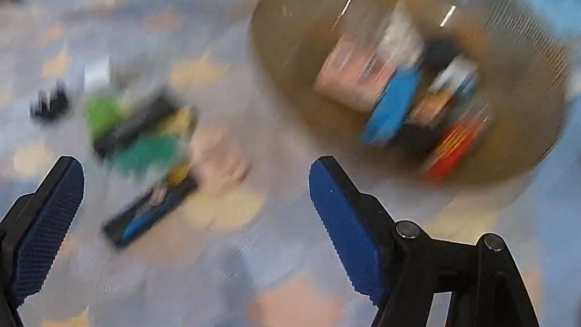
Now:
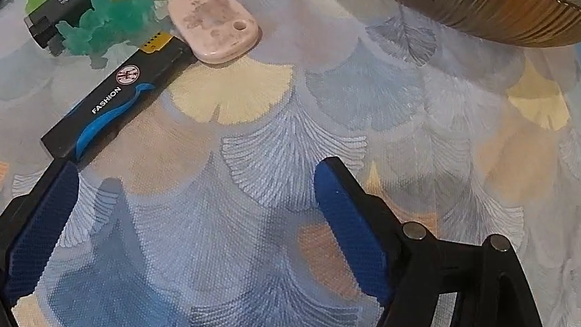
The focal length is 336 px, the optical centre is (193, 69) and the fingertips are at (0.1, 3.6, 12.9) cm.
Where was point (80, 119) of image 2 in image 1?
[126, 219]
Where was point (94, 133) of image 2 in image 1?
[134, 229]
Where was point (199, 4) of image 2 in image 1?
[210, 143]
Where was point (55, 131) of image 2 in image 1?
[107, 223]
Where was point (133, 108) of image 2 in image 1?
[160, 216]
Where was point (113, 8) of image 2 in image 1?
[152, 145]
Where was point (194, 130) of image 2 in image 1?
[195, 234]
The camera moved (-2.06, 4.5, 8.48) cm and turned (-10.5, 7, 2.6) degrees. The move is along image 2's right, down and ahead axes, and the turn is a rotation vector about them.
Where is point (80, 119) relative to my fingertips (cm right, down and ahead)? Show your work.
Same point in image 1: (126, 219)
Lens distortion: too large to triangulate
Estimated depth ≈ 14.0 cm
Right of the camera ≈ -4.9 cm
Down from the camera ≈ 2.2 cm
From the fingertips = (right, down, depth) - fingertips = (-4.9, 2.2, 14.0) - (0.1, 3.6, 12.9) = (-5.0, -1.4, 1.1) cm
Is that point where the fingertips would close? no
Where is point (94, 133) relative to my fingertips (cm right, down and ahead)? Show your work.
Same point in image 1: (134, 229)
Lens distortion: too large to triangulate
Estimated depth ≈ 13.7 cm
Right of the camera ≈ -4.2 cm
Down from the camera ≈ 2.7 cm
From the fingertips = (right, down, depth) - fingertips = (-4.2, 2.7, 13.7) - (0.1, 3.6, 12.9) = (-4.3, -0.9, 0.8) cm
Is that point where the fingertips would close? maybe
